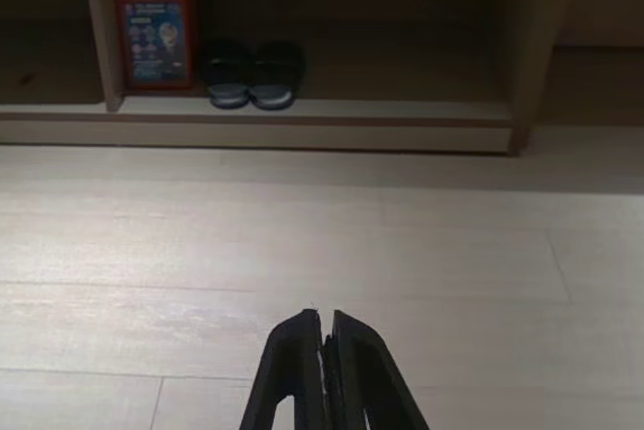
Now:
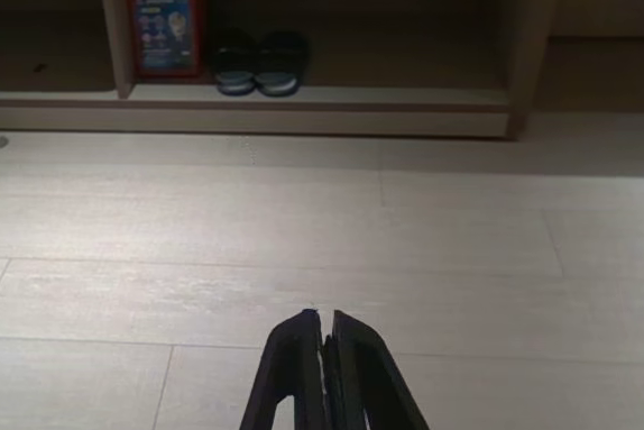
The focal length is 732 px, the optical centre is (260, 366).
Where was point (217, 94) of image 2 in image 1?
[209, 108]
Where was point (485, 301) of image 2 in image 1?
[488, 329]
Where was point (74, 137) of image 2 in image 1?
[61, 151]
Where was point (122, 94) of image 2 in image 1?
[111, 107]
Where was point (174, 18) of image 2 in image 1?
[165, 29]
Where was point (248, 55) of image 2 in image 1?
[241, 66]
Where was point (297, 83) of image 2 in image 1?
[293, 96]
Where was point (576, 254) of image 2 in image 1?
[582, 277]
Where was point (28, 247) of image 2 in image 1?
[12, 270]
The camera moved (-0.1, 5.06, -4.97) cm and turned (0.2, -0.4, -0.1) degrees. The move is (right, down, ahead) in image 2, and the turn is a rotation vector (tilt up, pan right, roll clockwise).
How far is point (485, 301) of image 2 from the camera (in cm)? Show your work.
In image 1: (488, 329)
Lens distortion: small
Corrected for the turn = (488, 329) rotated by (-0.2, 0.4, 0.1) degrees = (494, 332)
Parallax in y = 332 - 301 = 31 px
Pixels from centre = 332 - 366 = -34 px
Depth = (focal length · move down - pixels from centre · move ahead) / parallax = (732 · 5.06 - (-34) · (-4.97)) / 31 = (3703.92 - 168.98) / 31 = 3534.94 / 31 = 114.0 cm
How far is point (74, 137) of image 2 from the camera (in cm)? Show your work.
In image 1: (61, 151)
Lens distortion: small
Corrected for the turn = (61, 151) rotated by (-0.2, 0.4, 0.1) degrees = (67, 154)
Parallax in y = 154 - 137 = 17 px
Pixels from centre = 154 - 366 = -212 px
Depth = (focal length · move down - pixels from centre · move ahead) / parallax = (732 · 5.06 - (-212) · (-4.97)) / 17 = (3703.92 - 1053.64) / 17 = 2650.28 / 17 = 155.9 cm
